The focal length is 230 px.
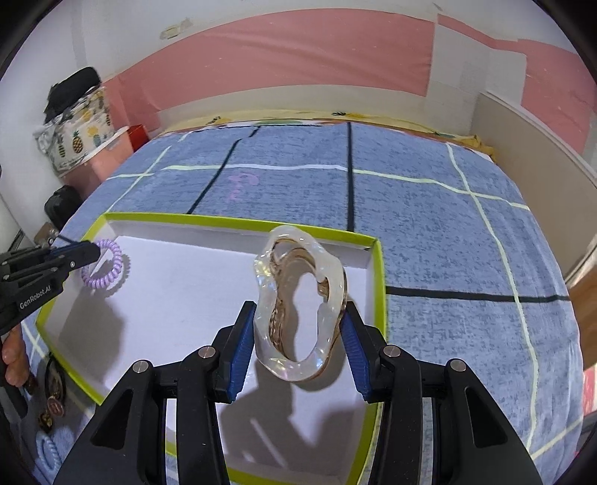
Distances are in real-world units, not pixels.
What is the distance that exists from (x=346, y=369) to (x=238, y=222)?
12.1 cm

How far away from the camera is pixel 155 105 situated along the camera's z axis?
45.98 inches

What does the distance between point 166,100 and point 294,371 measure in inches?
69.20

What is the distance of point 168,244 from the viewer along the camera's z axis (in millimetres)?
189

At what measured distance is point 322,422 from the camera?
0.327 feet

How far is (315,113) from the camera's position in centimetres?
109.6

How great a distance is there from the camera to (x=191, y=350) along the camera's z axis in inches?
5.07

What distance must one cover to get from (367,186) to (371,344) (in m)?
0.193

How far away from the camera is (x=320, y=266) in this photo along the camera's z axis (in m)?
0.125

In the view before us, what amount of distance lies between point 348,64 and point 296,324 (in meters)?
1.244

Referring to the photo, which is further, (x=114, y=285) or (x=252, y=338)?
(x=114, y=285)

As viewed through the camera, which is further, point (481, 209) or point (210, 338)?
point (481, 209)

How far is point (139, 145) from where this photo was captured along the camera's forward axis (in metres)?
1.179

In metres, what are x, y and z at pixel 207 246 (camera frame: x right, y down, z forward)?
(-0.075, -0.004, 0.182)

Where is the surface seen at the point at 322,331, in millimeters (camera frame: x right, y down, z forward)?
(12, 38, 103)

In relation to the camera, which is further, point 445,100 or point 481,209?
point 445,100

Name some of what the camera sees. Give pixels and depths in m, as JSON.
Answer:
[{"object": "coil", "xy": [106, 265], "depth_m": 0.176}, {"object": "blue blanket", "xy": [448, 231], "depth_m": 0.188}]

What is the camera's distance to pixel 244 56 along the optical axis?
899 millimetres
